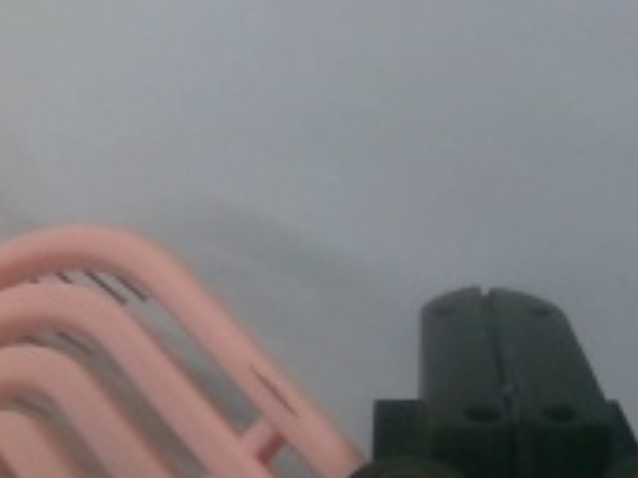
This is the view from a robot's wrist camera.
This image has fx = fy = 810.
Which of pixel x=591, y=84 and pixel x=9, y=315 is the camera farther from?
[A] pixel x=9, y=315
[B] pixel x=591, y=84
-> [B] pixel x=591, y=84
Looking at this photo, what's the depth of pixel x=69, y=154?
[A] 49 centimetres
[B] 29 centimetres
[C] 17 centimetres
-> [C] 17 centimetres
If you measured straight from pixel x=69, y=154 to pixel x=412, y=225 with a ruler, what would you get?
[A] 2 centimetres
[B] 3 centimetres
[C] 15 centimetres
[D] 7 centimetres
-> [D] 7 centimetres
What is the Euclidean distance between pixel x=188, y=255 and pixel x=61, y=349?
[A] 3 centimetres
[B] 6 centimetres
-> [B] 6 centimetres
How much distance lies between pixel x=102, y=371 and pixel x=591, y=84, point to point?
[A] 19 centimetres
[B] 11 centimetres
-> [B] 11 centimetres
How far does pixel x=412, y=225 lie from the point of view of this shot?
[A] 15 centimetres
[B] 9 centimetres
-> [A] 15 centimetres
